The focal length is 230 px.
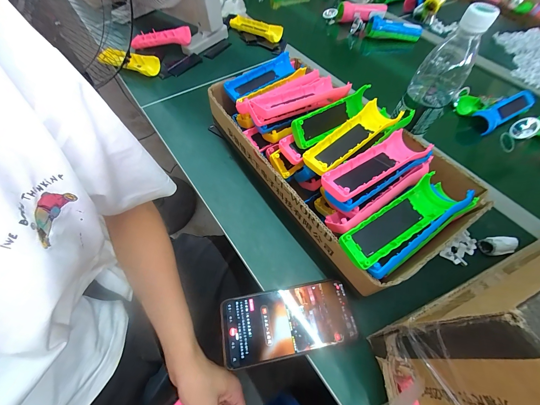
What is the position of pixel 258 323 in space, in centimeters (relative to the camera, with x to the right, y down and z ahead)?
(-1.4, 14.8, 28.6)

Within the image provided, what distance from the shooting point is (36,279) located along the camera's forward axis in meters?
0.20

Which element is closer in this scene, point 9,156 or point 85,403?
point 9,156

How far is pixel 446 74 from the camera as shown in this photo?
34.6 centimetres

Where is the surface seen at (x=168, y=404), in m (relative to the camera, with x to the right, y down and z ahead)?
(-0.240, 0.477, 0.550)

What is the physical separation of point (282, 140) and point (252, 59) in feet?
1.45

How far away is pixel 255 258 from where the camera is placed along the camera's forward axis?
0.34 m

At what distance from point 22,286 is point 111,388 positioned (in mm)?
209

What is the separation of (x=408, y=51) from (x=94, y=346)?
3.529 feet

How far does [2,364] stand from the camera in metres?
0.20

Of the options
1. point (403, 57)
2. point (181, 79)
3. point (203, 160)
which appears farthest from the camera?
point (403, 57)

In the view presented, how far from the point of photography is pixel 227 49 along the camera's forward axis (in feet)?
2.18

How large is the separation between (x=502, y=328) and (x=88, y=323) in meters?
0.39

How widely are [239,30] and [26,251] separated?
2.433 ft

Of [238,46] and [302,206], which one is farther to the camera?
[238,46]

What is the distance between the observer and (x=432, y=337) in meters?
0.18

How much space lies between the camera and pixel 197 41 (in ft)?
2.10

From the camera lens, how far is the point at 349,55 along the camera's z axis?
83.9cm

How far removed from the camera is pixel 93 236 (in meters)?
0.27

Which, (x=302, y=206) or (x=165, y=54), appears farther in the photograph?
(x=165, y=54)

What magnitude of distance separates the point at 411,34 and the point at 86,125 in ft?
3.02

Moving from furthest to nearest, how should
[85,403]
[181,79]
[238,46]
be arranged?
1. [238,46]
2. [181,79]
3. [85,403]

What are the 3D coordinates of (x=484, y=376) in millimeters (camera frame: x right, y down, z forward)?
(131, 106, 142)
